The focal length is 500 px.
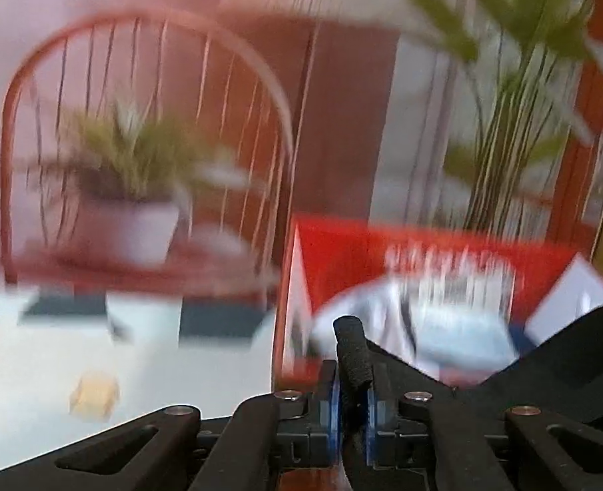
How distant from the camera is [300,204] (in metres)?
0.660

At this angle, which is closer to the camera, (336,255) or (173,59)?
(336,255)

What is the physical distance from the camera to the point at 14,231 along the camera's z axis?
64.0 centimetres

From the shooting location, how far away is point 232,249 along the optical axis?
679mm

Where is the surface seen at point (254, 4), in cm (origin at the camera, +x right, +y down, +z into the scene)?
(-6.2, -28.7, 54.4)

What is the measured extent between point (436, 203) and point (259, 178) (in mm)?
246

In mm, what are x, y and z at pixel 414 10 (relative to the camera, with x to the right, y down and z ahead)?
(135, -293, 557)

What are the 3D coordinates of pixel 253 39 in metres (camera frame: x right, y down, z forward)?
(-0.062, -0.247, 0.563)

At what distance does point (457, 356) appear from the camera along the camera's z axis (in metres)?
0.358

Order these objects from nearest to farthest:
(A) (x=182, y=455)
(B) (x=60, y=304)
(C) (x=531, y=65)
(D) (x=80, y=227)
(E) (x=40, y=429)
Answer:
(A) (x=182, y=455)
(E) (x=40, y=429)
(B) (x=60, y=304)
(C) (x=531, y=65)
(D) (x=80, y=227)

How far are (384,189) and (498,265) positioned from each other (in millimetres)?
228

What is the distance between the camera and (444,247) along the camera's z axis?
1.530 ft

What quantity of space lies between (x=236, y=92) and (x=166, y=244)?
0.742 ft

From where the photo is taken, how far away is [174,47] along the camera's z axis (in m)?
0.558

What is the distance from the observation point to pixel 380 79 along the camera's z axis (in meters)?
0.594

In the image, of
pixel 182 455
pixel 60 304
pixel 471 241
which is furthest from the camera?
pixel 60 304

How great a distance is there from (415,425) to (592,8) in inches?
27.74

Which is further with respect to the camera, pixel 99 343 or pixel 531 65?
pixel 531 65

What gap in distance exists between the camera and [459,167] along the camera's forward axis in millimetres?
651

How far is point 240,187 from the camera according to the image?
0.642 metres

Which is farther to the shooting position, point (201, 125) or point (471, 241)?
point (201, 125)

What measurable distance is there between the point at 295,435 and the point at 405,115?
57.8 centimetres

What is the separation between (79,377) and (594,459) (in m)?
0.437
